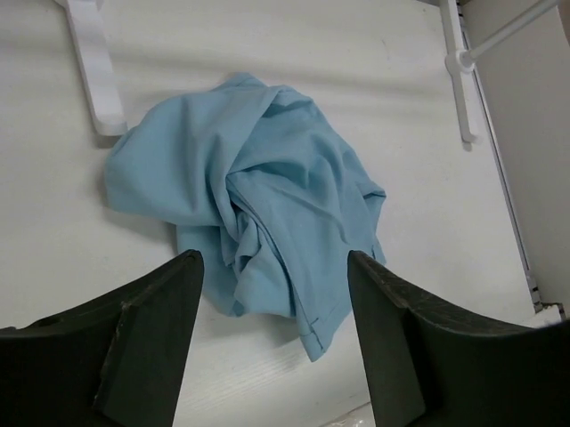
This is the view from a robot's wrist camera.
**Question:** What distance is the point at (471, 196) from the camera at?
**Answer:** The depth is 0.689m.

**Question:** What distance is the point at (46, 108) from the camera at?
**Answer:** The depth is 0.361m.

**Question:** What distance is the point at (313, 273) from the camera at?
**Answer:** The depth is 0.380m.

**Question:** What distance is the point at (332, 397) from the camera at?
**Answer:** The depth is 0.456m.

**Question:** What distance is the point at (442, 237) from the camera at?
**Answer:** The depth is 0.623m.

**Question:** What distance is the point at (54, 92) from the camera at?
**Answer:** The depth is 0.367m.

